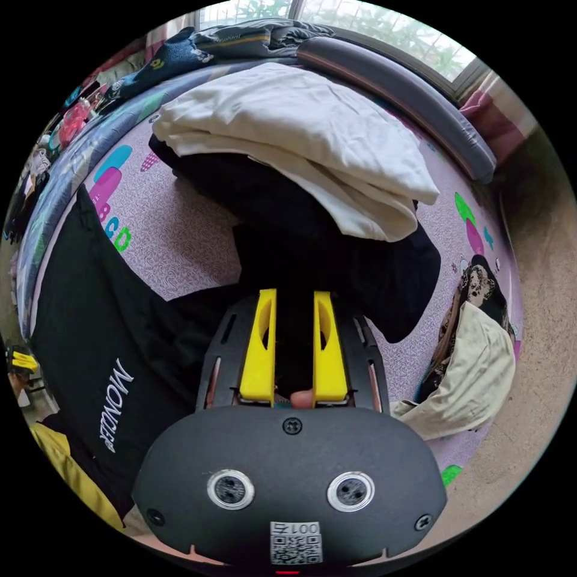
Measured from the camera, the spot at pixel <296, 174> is 12.0 centimeters away.
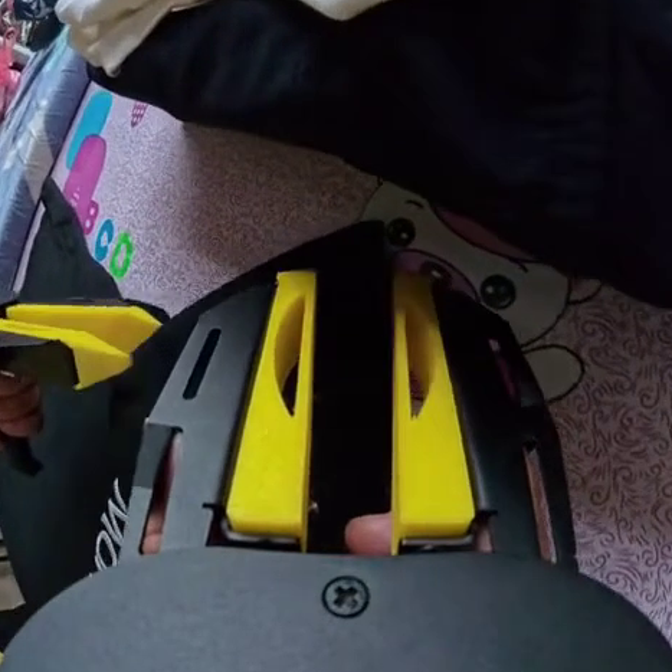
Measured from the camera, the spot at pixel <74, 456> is 36.9 centimeters away.
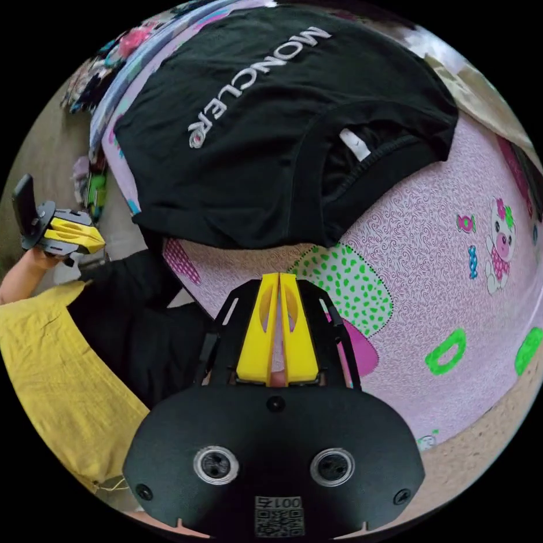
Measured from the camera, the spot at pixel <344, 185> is 21.0 centimeters away.
